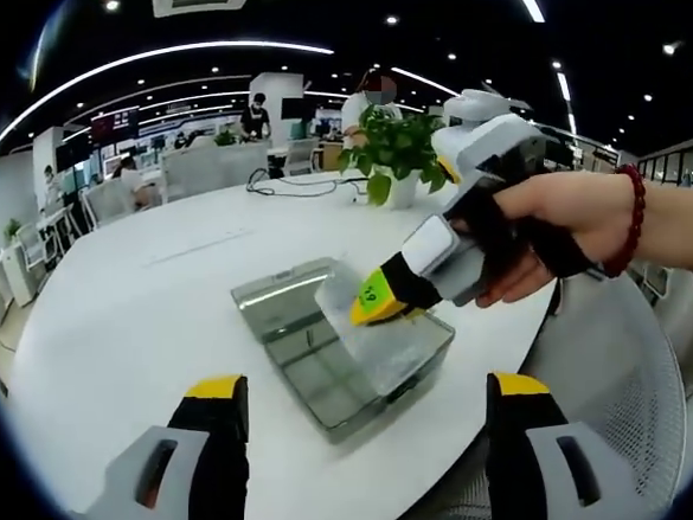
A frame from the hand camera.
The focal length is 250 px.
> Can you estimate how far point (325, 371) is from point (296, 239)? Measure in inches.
13.3
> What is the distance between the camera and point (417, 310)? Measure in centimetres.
16.6
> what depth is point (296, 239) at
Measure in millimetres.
526
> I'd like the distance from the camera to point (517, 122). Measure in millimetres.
112
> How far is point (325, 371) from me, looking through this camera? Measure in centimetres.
24.1
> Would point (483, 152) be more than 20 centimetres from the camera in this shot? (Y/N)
N
